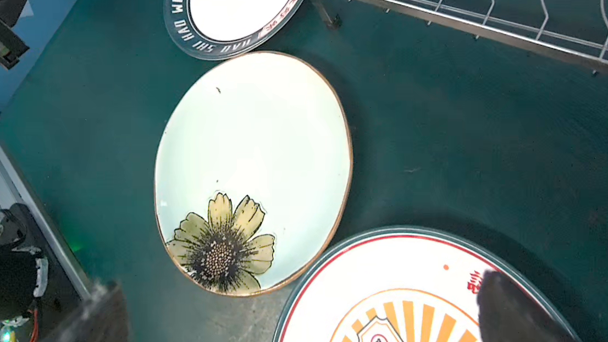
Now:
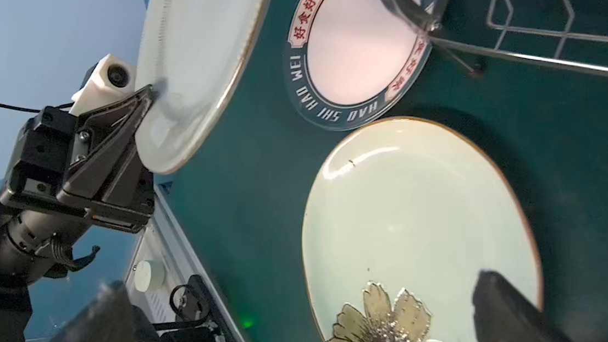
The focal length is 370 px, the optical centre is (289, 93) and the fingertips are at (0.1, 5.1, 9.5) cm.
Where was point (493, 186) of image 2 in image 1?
[332, 112]
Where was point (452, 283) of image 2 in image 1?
[286, 188]
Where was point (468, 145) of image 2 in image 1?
[318, 77]
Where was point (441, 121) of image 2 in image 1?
[300, 57]
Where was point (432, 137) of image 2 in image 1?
[291, 70]
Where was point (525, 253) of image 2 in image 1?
[345, 162]
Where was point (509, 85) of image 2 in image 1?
[356, 38]
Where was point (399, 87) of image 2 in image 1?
[271, 28]
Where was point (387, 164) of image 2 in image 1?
[249, 91]
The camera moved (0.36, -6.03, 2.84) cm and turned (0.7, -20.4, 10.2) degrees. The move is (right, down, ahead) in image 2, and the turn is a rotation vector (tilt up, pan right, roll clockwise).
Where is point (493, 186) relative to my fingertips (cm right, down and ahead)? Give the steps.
In image 1: (332, 112)
Lens distortion: small
With the camera's turn undone = (332, 112) rotated by (-0.7, 20.4, -10.2) degrees = (481, 97)
Shift in y = 97 - 186 = -89 px
Pixels from centre = 97 - 93 = 4 px
Depth = (focal length · move down - pixels from centre · move ahead) / shift = (370 · (-6.03) - 4 · 2.84) / (-89) = (-2231.1 - 11.36) / (-89) = -2242.46 / (-89) = 25.2 cm
Right of the camera ≈ 13.9 cm
Down from the camera ≈ 5.9 cm
From the fingertips = (right, down, depth) - fingertips = (13.9, 5.9, 25.2) - (0.1, 5.1, 9.5) = (13.8, 0.8, 15.7) cm
Would closing now pinch that exact spot? no
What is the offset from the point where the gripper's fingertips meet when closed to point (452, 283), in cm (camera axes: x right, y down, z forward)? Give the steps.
In image 1: (286, 188)
Lens distortion: small
With the camera's turn undone = (286, 188) rotated by (-0.7, 20.4, -10.2) degrees = (442, 186)
Shift in y = 186 - 283 = -97 px
Pixels from centre = 186 - 93 = 93 px
Depth = (focal length · move down - pixels from centre · move ahead) / shift = (370 · (-6.03) - 93 · 2.84) / (-97) = (-2231.1 - 264.12) / (-97) = -2495.22 / (-97) = 25.7 cm
Right of the camera ≈ 11.3 cm
Down from the camera ≈ 12.4 cm
From the fingertips = (right, down, depth) - fingertips = (11.3, 12.4, 25.7) - (0.1, 5.1, 9.5) = (11.2, 7.3, 16.2) cm
Would closing now pinch that exact spot? no
